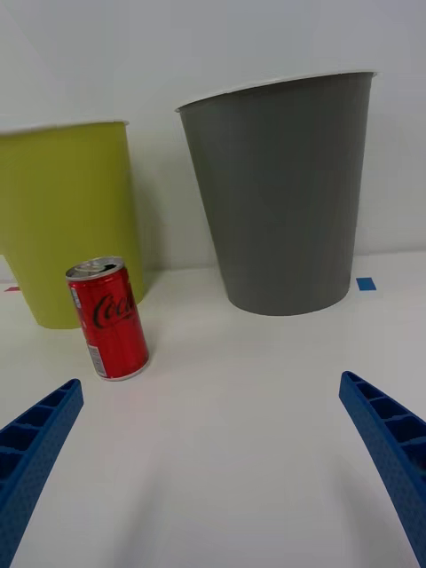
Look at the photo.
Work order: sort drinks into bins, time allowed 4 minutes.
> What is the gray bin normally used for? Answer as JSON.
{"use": "holding trash or other items"}
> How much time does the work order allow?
4 minutes
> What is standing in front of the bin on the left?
A red Coca-Cola can
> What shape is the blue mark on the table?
The blue mark looks roughly rectangular.
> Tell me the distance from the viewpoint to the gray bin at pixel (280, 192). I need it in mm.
approx. 332mm
